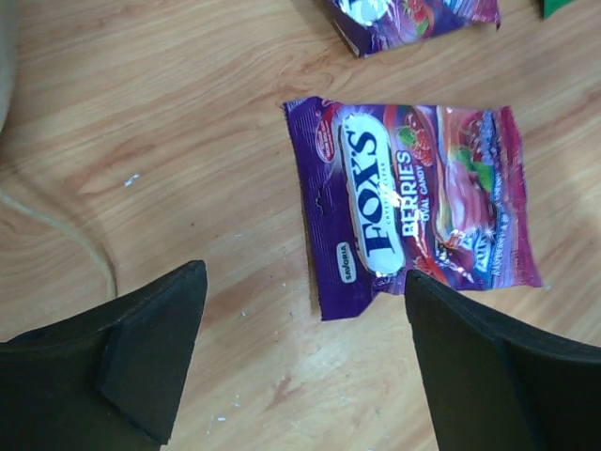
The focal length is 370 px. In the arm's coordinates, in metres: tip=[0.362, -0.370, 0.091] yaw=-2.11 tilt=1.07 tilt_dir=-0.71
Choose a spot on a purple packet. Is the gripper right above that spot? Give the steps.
Purple packet: at (409, 187)
Going straight down, the gripper lands at: (268, 279)
Offset right in the picture: about 0.080 m
Offset up in the picture: about 0.057 m
Picture right, in the arm's axes = (cos(yaw), sin(yaw)) = (cos(-2.11), sin(-2.11)) = (-0.513, -0.858)
Picture up, in the arm's axes = (-sin(yaw), cos(yaw)) = (0.858, -0.513)
Move = offset right * picture right + offset up * picture up = 0.080 * (-0.513, -0.858) + 0.057 * (0.858, -0.513) = (0.008, -0.098) m
Target = tip + move = (0.362, -0.370) + (0.008, -0.098) = (0.370, -0.468) m
Distance to move = sqrt(0.008^2 + (-0.098)^2) = 0.098 m
Lined up (within 0.02 m)? 0.098 >= 0.02, so no
